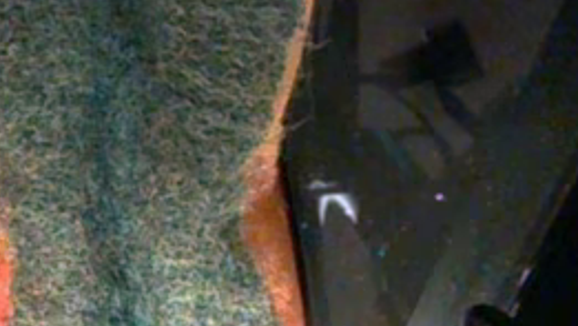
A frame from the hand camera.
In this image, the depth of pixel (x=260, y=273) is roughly 104 millimetres.
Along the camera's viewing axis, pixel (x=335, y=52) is 121 millimetres out.
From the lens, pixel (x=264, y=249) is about 103 millimetres away.
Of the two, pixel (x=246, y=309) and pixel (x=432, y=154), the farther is pixel (x=432, y=154).
